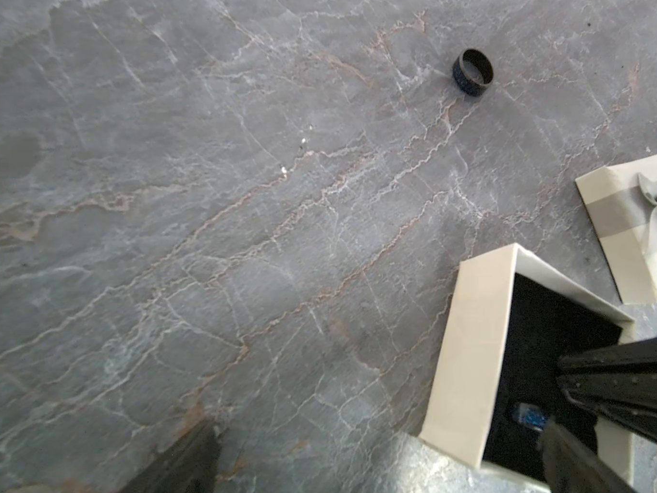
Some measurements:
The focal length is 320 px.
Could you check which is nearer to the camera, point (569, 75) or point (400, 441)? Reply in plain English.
It looks like point (400, 441) is nearer.

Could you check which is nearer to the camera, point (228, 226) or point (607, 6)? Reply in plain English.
It looks like point (228, 226) is nearer.

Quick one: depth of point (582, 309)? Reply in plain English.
The depth is 4.7 in.

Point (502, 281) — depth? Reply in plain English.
4.2 in from the camera.

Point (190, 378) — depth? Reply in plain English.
The depth is 4.2 in.

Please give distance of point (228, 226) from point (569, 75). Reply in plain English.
I'd say 9.2 in.

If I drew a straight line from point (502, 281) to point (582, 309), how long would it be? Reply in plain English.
The distance is about 1.9 in.

